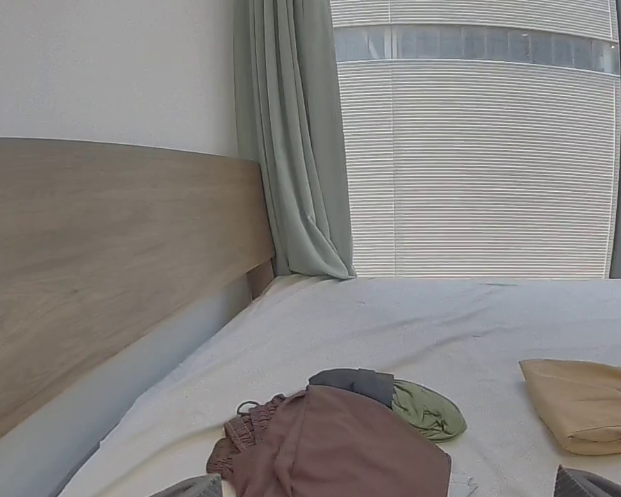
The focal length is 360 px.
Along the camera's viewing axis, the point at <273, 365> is 73 cm out.
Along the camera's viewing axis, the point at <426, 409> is 50 cm out.
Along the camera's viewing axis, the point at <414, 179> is 147 cm out.
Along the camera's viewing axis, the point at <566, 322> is 83 cm out.
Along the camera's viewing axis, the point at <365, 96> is 146 cm out.
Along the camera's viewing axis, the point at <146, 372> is 72 cm out.
